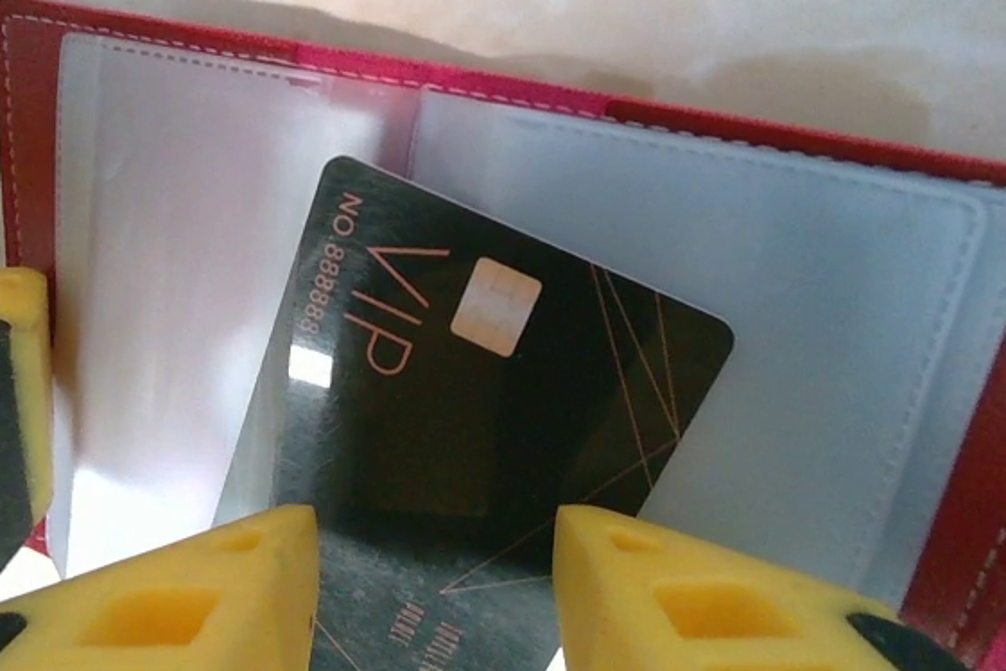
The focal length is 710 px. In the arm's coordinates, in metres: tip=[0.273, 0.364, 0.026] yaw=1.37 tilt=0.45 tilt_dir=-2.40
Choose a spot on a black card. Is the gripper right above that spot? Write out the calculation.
Black card: at (481, 381)
Going straight down, the gripper lands at: (450, 519)
Error right in the image ~ 0.004 m
Error up in the image ~ 0.021 m
Image right, in the arm's axes = (cos(yaw), sin(yaw)) = (cos(1.37), sin(1.37)) = (0.199, 0.980)
Image up, in the arm's axes = (-sin(yaw), cos(yaw)) = (-0.980, 0.199)
Move = error right * image right + error up * image up = 0.004 * (0.199, 0.980) + 0.021 * (-0.980, 0.199) = (-0.020, 0.008) m
Goal = tip + move = (0.273, 0.364) + (-0.020, 0.008) = (0.253, 0.372) m
Length of the move = sqrt((-0.020)**2 + 0.008**2) = 0.022 m
Lined up (within 0.02 m)? 0.022 >= 0.02, so no
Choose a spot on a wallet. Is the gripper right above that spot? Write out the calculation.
Wallet: at (167, 148)
Going straight down, the gripper lands at: (450, 519)
Error right in the image ~ -0.050 m
Error up in the image ~ 0.051 m
Image right, in the arm's axes = (cos(yaw), sin(yaw)) = (cos(1.37), sin(1.37)) = (0.199, 0.980)
Image up, in the arm's axes = (-sin(yaw), cos(yaw)) = (-0.980, 0.199)
Move = error right * image right + error up * image up = -0.050 * (0.199, 0.980) + 0.051 * (-0.980, 0.199) = (-0.060, -0.039) m
Goal = tip + move = (0.273, 0.364) + (-0.060, -0.039) = (0.213, 0.325) m
Length of the move = sqrt((-0.060)**2 + (-0.039)**2) = 0.072 m
Lined up (within 0.02 m)? 0.072 >= 0.02, so no
